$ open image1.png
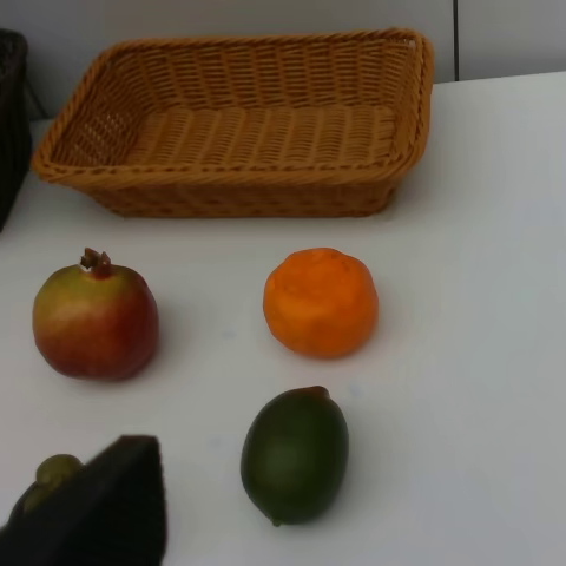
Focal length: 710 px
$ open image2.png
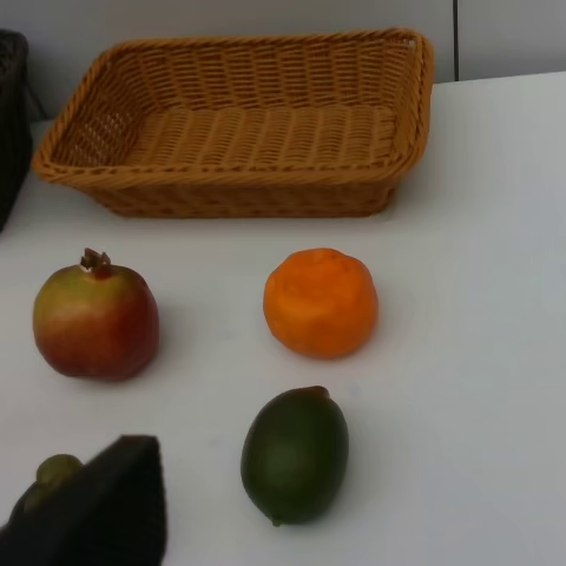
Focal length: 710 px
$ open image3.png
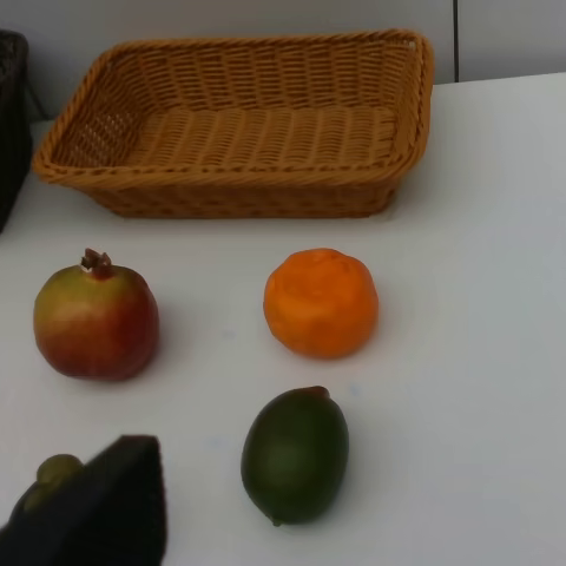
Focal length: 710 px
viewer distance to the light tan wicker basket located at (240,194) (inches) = 20.9
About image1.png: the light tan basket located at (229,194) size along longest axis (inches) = 11.9
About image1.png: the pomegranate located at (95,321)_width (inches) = 3.2
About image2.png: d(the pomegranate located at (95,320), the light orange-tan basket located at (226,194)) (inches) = 5.9
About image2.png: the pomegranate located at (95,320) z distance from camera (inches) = 16.7
